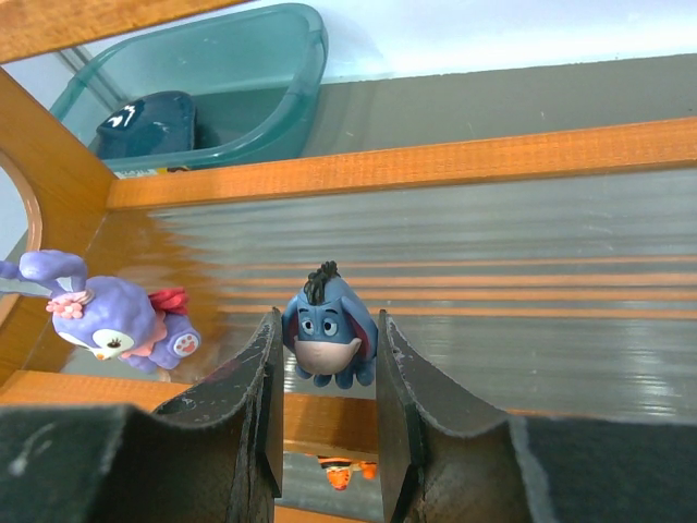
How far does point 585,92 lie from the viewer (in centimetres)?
41.4

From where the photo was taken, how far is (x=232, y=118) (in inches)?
21.96

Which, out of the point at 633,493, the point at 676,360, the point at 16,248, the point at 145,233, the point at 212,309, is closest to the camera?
the point at 633,493

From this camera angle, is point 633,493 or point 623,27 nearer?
point 633,493

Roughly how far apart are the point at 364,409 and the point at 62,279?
4.45 inches

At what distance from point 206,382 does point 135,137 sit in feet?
1.85

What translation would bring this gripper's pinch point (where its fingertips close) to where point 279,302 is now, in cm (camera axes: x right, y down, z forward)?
(-2.9, -0.3, 5.4)

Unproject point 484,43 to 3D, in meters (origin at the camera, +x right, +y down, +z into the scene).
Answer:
(0.153, -0.250, 0.476)

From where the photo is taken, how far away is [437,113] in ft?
1.50

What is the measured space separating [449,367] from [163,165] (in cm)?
36.1

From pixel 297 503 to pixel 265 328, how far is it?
0.21 meters

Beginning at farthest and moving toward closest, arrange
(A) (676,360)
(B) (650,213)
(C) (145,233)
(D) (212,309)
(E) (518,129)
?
(E) (518,129), (C) (145,233), (D) (212,309), (B) (650,213), (A) (676,360)

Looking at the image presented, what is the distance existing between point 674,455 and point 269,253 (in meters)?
0.20

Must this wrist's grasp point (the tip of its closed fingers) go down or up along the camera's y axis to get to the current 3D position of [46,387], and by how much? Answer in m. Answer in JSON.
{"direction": "down", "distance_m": 0.038}

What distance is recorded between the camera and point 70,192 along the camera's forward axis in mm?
245

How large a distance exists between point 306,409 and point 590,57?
0.47 m

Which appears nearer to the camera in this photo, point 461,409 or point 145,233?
point 461,409

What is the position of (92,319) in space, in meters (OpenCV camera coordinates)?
(-0.092, 0.020, 0.152)

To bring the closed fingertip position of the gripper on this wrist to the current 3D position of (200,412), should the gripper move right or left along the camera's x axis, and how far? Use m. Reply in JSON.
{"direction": "left", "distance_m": 0.021}

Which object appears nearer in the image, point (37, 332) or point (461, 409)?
point (461, 409)

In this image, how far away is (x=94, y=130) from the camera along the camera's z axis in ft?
1.96

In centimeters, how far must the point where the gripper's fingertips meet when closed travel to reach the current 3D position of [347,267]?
5.6

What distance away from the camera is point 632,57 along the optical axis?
425mm

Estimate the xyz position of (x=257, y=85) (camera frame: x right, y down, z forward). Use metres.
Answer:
(-0.123, -0.243, 0.575)

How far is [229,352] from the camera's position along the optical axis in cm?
19.1

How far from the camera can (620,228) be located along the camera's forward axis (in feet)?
0.57

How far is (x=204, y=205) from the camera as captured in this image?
0.811 feet
